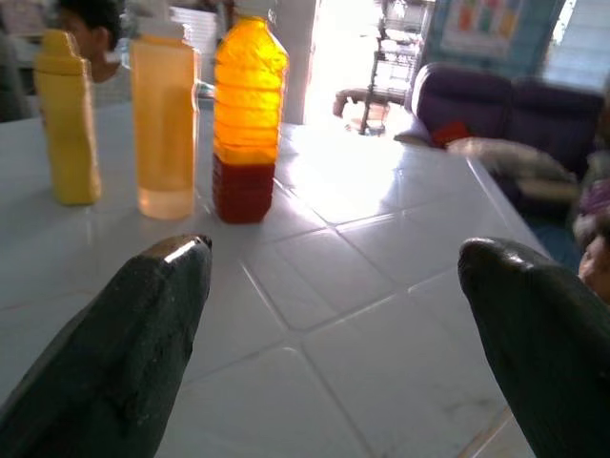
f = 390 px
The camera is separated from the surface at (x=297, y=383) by 0.211m.
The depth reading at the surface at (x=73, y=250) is 0.297m.
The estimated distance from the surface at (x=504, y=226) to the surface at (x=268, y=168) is 0.300m.
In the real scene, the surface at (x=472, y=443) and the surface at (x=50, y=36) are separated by 0.421m, point to point.
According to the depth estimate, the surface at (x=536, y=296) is 0.070m from the camera.
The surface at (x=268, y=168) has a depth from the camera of 0.372m.
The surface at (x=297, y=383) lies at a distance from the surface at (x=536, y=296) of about 0.165m.
